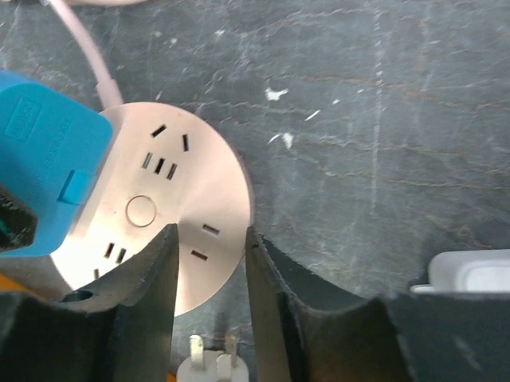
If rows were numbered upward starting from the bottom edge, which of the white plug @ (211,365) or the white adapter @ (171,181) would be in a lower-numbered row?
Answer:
the white plug
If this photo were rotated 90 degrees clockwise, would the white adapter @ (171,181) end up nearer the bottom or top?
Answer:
top
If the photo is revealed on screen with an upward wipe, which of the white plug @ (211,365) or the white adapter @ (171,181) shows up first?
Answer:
the white plug
